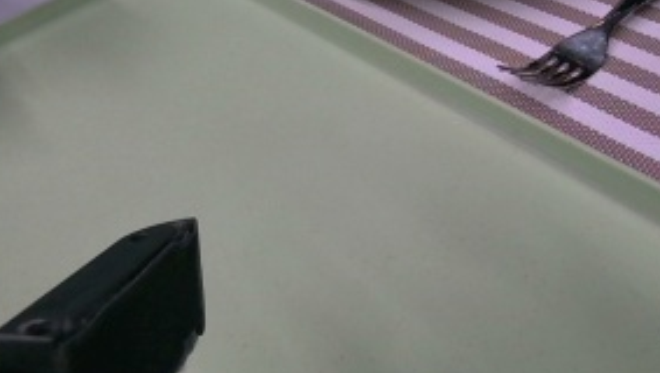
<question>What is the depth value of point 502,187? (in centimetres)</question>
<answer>Close to 18.0 cm.</answer>
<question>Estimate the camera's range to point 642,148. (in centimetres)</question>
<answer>18.2 cm.</answer>
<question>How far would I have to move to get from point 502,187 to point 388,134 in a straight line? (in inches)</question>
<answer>The distance is about 2.1 in.</answer>
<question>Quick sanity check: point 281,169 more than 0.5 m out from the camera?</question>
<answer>No.</answer>
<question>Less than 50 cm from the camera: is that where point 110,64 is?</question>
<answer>Yes.</answer>
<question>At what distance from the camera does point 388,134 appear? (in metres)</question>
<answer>Point 388,134 sits about 0.210 m away.</answer>
